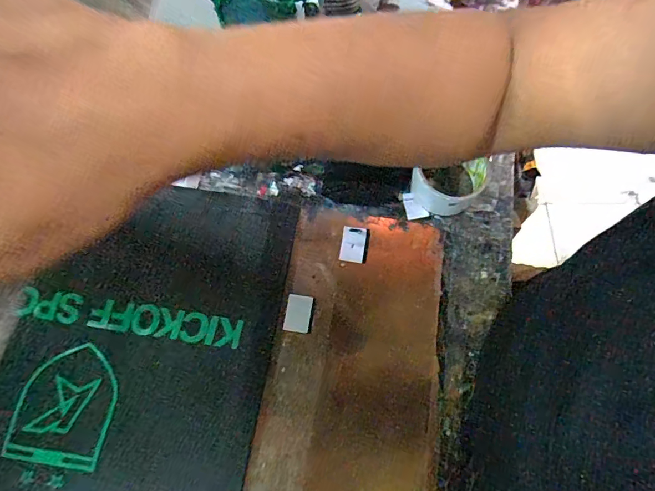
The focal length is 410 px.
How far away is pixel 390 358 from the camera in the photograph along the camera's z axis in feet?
1.432

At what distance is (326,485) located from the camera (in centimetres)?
39.3

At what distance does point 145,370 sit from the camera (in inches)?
17.05

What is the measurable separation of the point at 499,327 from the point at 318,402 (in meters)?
0.205

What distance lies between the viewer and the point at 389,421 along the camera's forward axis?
1.360 feet

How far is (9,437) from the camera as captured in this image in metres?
0.409

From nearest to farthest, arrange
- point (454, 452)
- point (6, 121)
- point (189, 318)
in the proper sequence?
point (6, 121) < point (454, 452) < point (189, 318)

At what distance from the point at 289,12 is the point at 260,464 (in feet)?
1.352

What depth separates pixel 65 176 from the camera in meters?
0.125

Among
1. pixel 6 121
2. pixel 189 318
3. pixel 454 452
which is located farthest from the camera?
pixel 189 318

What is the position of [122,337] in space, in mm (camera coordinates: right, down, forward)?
(-211, 96, 442)

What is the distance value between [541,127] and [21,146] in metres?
0.251

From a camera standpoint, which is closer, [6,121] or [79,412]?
[6,121]

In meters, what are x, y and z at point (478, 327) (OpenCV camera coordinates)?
(0.165, 0.090, 0.435)

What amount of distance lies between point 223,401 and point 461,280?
28.5cm

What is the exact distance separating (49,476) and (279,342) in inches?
9.42

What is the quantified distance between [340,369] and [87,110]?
0.361 meters

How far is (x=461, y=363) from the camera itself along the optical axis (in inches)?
16.72

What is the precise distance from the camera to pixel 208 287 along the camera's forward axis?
452mm

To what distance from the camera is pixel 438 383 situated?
0.421m

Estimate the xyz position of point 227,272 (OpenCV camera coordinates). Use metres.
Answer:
(-0.109, 0.030, 0.460)

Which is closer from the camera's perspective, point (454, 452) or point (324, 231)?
point (454, 452)

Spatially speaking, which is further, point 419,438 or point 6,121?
point 419,438
